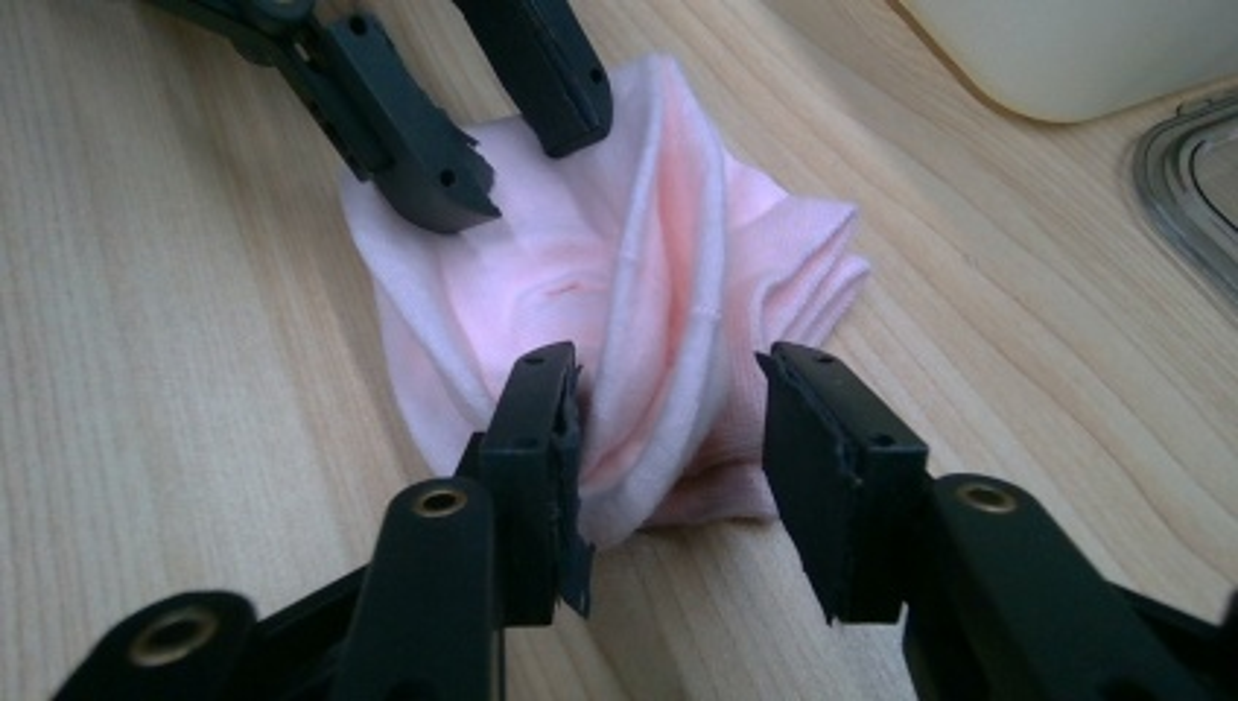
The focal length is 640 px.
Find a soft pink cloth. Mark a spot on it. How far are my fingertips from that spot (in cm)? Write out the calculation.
Where the fingertips would meet: at (668, 387), depth ~ 11.2 cm
Soft pink cloth: at (655, 258), depth ~ 10.2 cm
Forward = object depth - fingertip depth = 10.2 - 11.2 = -1.0 cm
Right of the fingertips ~ -0.3 cm
Down from the fingertips ~ -2.1 cm
Distance = sqrt(forward**2 + right**2 + down**2) = sqrt((-1.0)**2 + (-0.3)**2 + (-2.1)**2) = 2.3 cm
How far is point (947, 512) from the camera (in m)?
0.061
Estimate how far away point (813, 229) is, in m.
0.127
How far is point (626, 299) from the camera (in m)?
0.097
